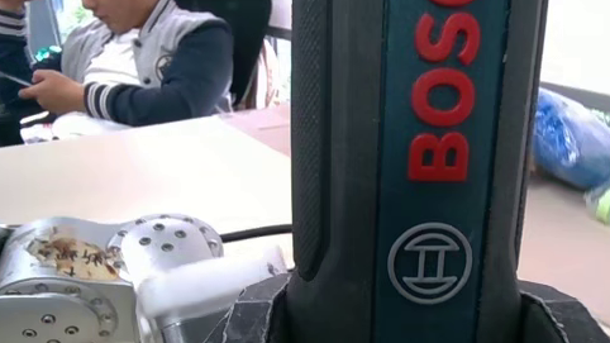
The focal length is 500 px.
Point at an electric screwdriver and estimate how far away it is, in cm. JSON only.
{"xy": [418, 27], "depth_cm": 6.1}
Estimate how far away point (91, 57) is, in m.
1.319
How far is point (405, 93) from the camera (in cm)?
6.3
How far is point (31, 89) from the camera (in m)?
1.101
